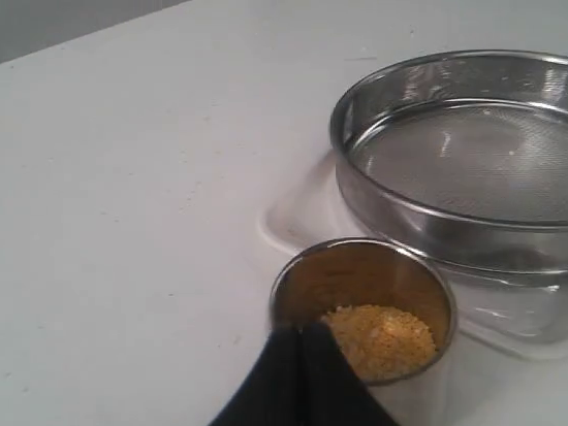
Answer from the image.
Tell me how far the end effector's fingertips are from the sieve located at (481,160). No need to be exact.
11 inches
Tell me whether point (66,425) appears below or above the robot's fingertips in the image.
below
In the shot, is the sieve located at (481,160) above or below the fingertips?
above
